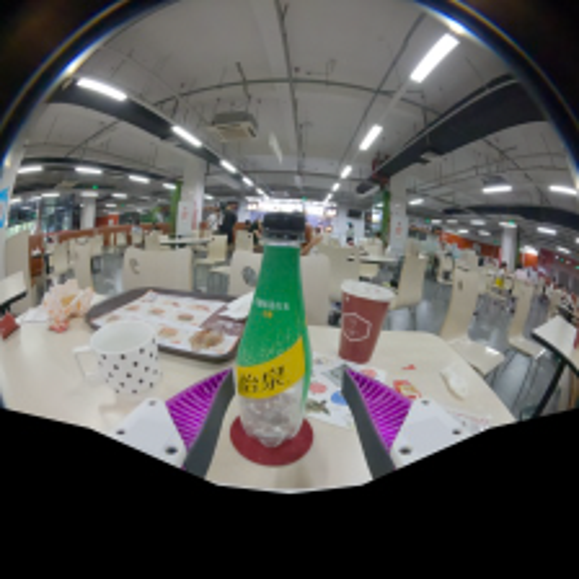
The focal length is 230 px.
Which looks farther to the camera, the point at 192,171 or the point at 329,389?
the point at 192,171

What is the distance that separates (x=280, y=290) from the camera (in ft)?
0.424

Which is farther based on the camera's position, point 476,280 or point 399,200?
point 399,200

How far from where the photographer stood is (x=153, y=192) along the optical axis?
20.709 feet

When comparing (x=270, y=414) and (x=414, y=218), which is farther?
(x=414, y=218)

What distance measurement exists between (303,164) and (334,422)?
719.7 centimetres

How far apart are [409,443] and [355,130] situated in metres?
5.260

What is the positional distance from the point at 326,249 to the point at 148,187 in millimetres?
7592

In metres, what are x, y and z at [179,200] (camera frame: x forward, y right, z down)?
(6.489, -3.723, -2.941)

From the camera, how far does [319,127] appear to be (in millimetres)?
3966

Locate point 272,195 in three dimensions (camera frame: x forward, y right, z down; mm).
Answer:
(7399, -636, -3242)

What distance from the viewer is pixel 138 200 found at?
6143 mm

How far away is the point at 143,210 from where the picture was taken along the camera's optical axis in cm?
637.0

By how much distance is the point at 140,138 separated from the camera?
3.573 meters

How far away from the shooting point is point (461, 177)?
4081mm

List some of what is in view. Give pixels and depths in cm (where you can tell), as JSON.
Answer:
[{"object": "round red coaster", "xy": [308, 432], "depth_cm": 20.7}, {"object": "green plastic bottle", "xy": [272, 311], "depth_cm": 13.0}, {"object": "red paper cup", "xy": [363, 321], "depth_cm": 33.1}, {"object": "tray", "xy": [187, 326], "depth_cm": 41.7}, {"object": "white table", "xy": [65, 389]}]

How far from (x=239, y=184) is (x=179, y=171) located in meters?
2.201

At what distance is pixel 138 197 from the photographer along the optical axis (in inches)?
240.98
